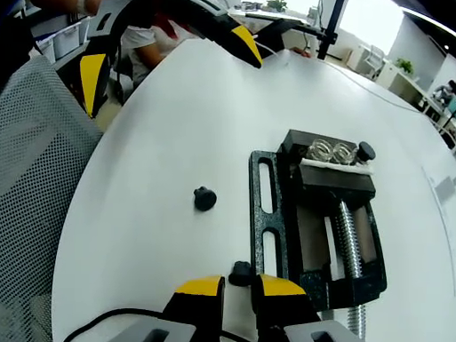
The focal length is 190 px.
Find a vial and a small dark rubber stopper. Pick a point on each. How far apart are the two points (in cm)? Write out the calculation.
Vial: at (366, 150), depth ≈ 12.9 cm
Small dark rubber stopper: at (240, 271), depth ≈ 12.2 cm
Difference in the image plane ≈ 14.0 cm
Depth difference = 12.9 - 12.2 = 0.7 cm
Straight-line distance = √(difference in the image plane² + depth difference²) = √(14.0² + 0.7²) = 14.0 cm
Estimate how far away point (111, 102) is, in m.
0.93
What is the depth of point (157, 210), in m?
0.15
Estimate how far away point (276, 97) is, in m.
0.27
